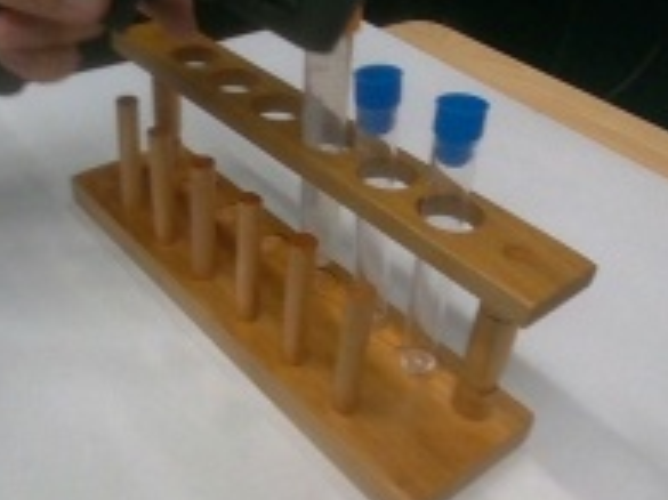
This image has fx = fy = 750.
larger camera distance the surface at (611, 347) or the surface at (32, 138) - the surface at (32, 138)
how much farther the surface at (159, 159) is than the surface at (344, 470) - 1.6 inches
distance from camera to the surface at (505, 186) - 17.3 inches
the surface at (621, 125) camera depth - 22.1 inches
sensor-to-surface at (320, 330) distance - 11.9 inches
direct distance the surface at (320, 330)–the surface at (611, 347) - 5.2 inches
